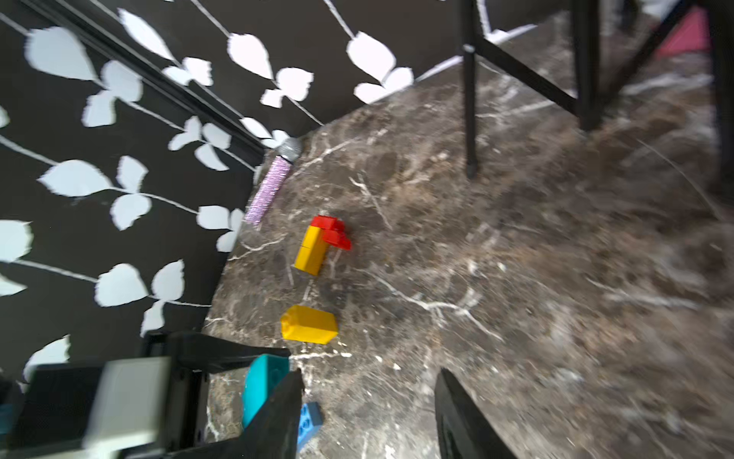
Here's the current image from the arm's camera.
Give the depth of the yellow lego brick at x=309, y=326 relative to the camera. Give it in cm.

The camera depth at the yellow lego brick at x=309, y=326 is 35.6 centimetres.

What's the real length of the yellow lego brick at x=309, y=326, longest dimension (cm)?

Along its longest axis, the yellow lego brick at x=309, y=326 measures 8.5 centimetres.

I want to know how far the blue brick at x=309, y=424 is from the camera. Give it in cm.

From where the picture was taken, the blue brick at x=309, y=424 is about 34.6 centimetres away.

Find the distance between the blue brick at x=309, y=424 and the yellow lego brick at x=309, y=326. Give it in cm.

The distance of the blue brick at x=309, y=424 from the yellow lego brick at x=309, y=326 is about 12.1 centimetres.

